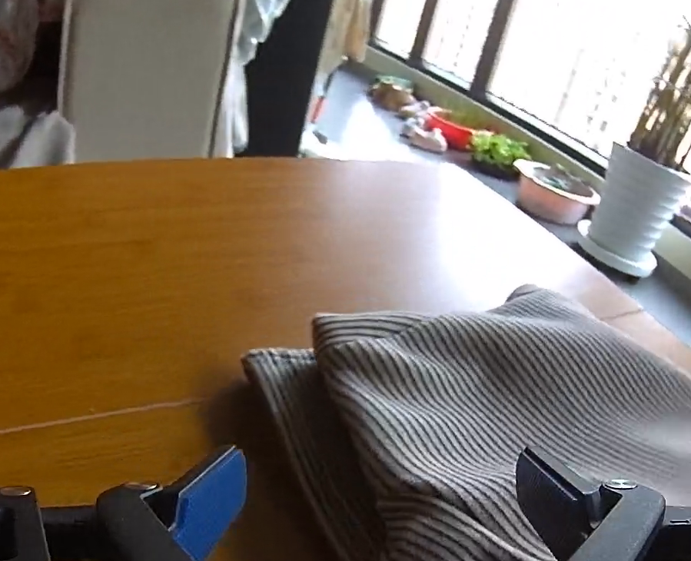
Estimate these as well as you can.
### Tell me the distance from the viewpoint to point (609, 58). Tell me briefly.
The z-distance from the camera to point (609, 58) is 228 cm.

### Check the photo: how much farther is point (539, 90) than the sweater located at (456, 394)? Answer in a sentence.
Compared with the sweater located at (456, 394), point (539, 90) is farther from the lens by 248 cm.

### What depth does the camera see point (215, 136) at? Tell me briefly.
The camera sees point (215, 136) at a depth of 83 cm.

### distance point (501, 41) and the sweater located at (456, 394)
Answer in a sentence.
The 3D distance between point (501, 41) and the sweater located at (456, 394) comes to 305 cm.

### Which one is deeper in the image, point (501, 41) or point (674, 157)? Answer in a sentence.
In terms of distance to the camera, between point (674, 157) and point (501, 41) the larger belongs to point (501, 41).

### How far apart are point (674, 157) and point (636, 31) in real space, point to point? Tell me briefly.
Going straight from point (674, 157) to point (636, 31) covers 85 cm.

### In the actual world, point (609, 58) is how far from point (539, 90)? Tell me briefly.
The 3D distance between point (609, 58) and point (539, 90) comes to 45 cm.

